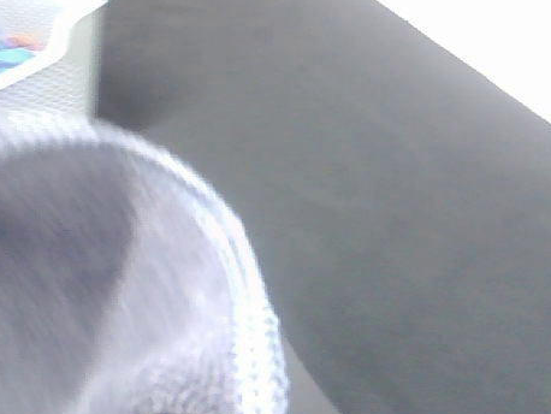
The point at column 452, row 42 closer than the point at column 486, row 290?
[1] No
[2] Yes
1
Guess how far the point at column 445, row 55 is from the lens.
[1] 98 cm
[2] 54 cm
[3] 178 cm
1
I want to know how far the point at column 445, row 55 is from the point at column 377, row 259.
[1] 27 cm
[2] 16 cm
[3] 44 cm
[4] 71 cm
3
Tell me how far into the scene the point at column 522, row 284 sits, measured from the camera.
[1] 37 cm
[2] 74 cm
2
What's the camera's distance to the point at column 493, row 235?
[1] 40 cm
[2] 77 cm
2
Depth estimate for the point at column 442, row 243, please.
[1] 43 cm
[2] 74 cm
2
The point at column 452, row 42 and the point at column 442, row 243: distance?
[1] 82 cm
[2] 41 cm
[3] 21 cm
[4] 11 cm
2
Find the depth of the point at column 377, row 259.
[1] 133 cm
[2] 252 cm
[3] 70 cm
3
